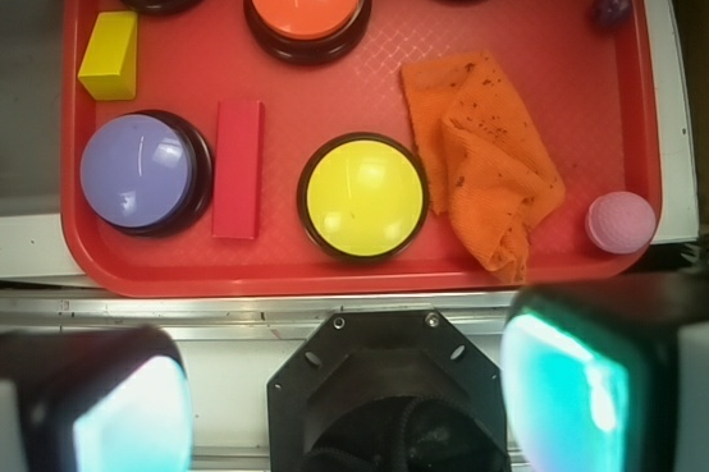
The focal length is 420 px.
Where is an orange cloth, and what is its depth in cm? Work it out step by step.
Location: (494, 180)
Edge pixels: (430, 61), (528, 256)
Span in pixels = sqrt((528 - 430)**2 + (256 - 61)**2) = 218 px
Physical span ~ 14.0 cm
Distance = focal length * physical span / span in pixels = 420 * 14.0 / 218 = 27.0 cm
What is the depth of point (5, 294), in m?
0.279
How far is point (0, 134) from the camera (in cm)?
28.4
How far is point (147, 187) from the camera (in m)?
0.252
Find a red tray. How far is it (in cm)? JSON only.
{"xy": [582, 79], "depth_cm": 29.4}
